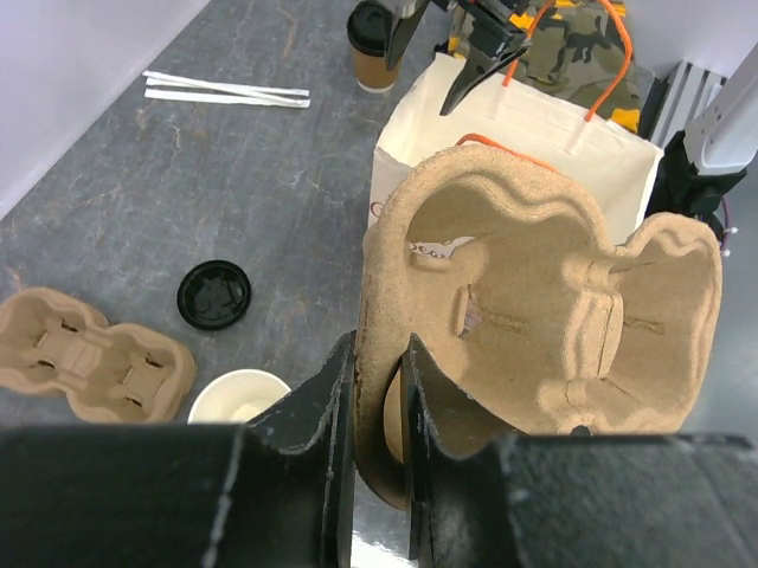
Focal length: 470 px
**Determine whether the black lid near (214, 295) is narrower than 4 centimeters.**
no

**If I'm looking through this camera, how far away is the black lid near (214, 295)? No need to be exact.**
From where the picture was taken, the black lid near (214, 295) is about 0.58 meters away.

